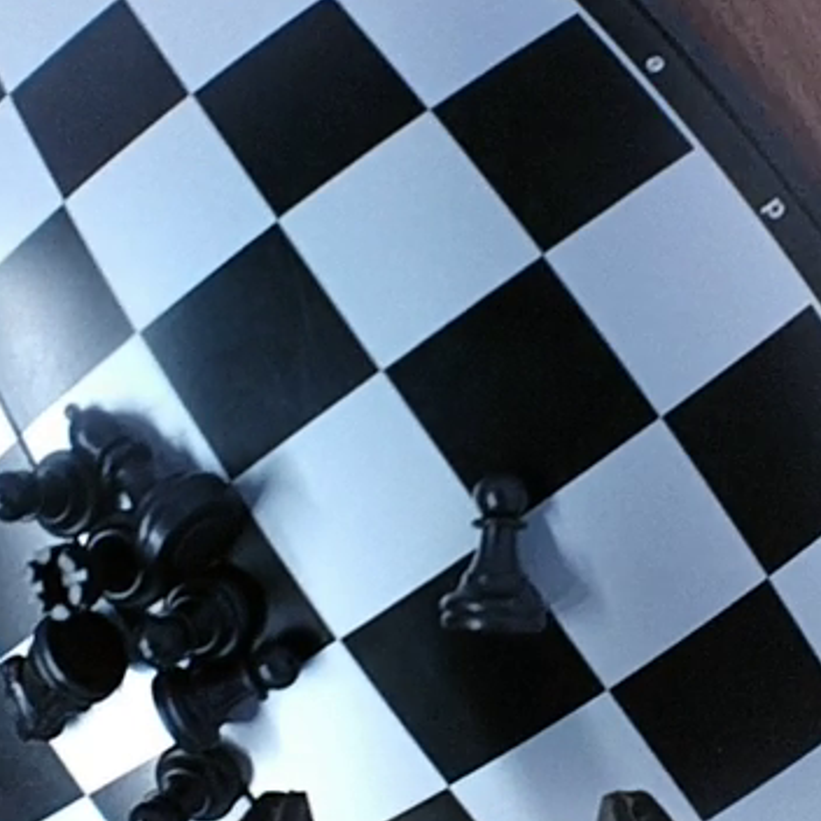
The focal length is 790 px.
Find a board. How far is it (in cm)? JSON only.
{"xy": [297, 162], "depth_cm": 12.9}
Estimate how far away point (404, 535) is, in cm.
12.5
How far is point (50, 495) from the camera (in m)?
0.122
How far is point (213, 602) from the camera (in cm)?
12.2
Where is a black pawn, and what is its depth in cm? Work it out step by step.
Pixel: (493, 598)
Opposite edges: (494, 476), (494, 633)
Apparent span = 633 - 476 = 157 px
Actual span: about 2.3 cm
Distance = focal length * actual span / apparent span = 790 * 2.3 / 157 = 11.6 cm
